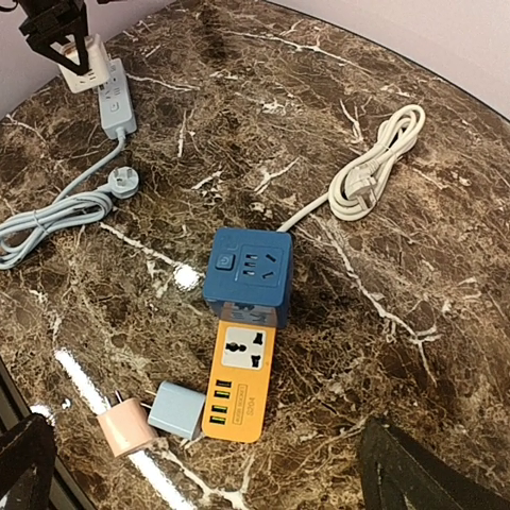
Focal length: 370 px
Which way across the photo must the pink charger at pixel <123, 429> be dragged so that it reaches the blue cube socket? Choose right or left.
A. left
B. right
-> B
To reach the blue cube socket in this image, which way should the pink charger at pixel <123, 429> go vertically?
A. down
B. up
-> B
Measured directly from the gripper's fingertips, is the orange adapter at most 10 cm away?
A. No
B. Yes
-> A
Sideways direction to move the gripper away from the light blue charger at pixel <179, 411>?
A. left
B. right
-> B
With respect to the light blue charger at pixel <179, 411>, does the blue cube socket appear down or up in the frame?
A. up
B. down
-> A
